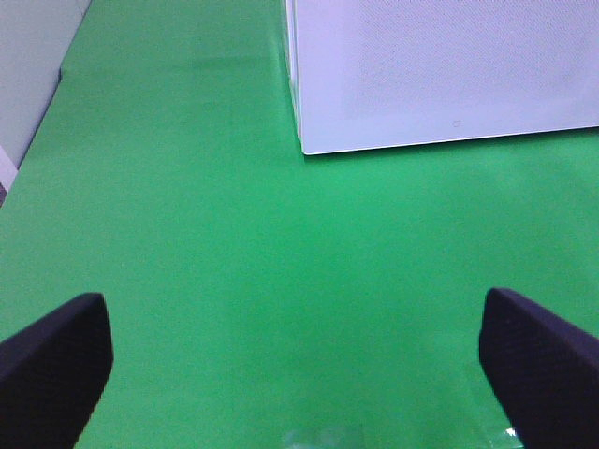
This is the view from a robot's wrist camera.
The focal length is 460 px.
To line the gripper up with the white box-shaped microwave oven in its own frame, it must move 0.028 metres up.
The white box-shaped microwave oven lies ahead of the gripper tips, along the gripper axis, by 0.410 metres.
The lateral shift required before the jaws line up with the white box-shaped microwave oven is 0.102 metres to the right.
